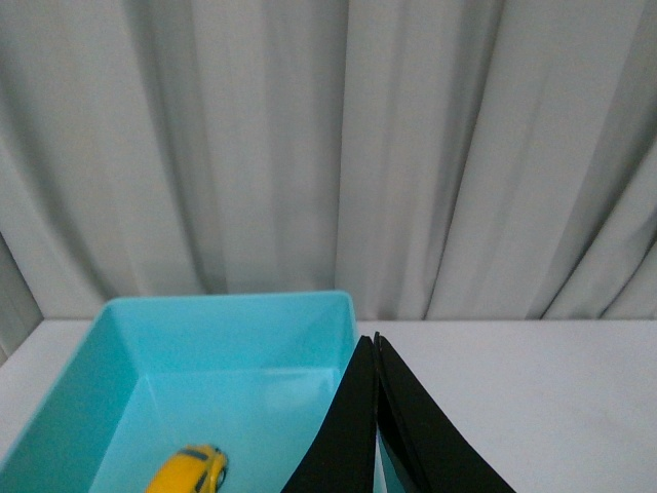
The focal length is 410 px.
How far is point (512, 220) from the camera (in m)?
0.424
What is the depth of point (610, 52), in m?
0.336
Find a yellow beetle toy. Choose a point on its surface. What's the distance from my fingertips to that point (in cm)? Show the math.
Where the fingertips would meet: at (364, 338), depth ≈ 10.2 cm
Yellow beetle toy: at (190, 473), depth ≈ 31.2 cm
Forward = object depth - fingertip depth = 31.2 - 10.2 = 21.0 cm
Right of the fingertips ≈ -11.5 cm
Down from the fingertips ≈ 14.9 cm
Total distance = √(forward² + right² + down²) = √(21.0² + (-11.5)² + 14.9²) = 28.2 cm
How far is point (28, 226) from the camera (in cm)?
43.3
